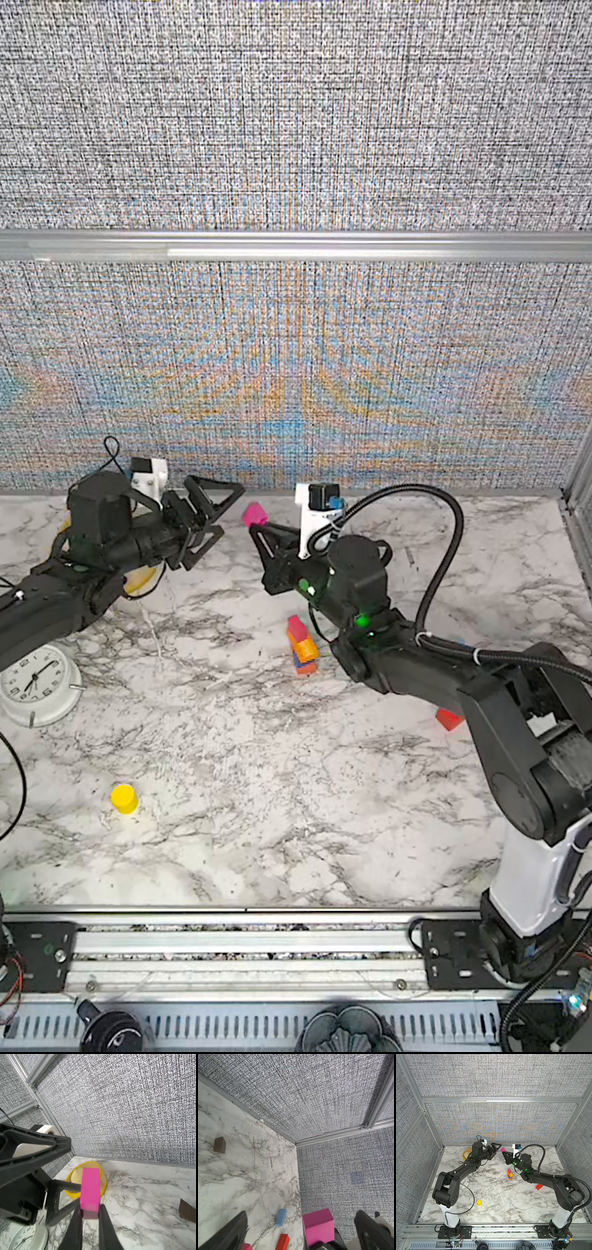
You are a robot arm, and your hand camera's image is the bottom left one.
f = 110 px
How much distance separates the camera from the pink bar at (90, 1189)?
8.5 cm or so.
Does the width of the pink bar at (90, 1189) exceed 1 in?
No.
